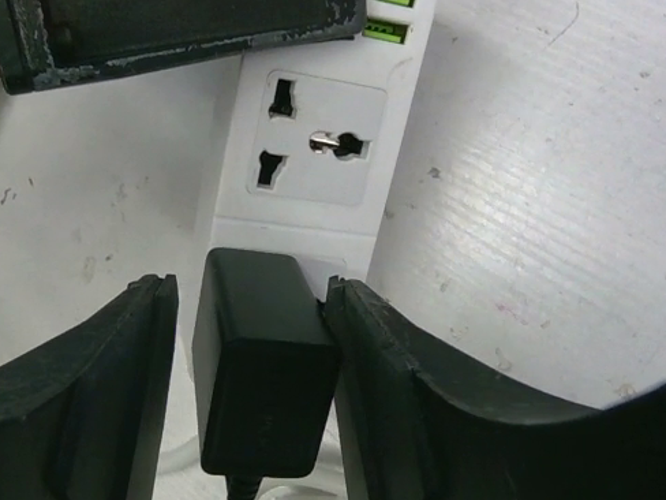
Prompt: Does the white power strip lie more than 40 mm from the gripper's line of approach?
Response: no

Prompt: Where the white power strip located at (311, 114) currently is, that's where the black plug located at (268, 359) should go; what's the move in the camera's left/right, up/down and forward/back directions? In millimeters, please.
Response: 12 mm to the right, 57 mm up and 32 mm forward

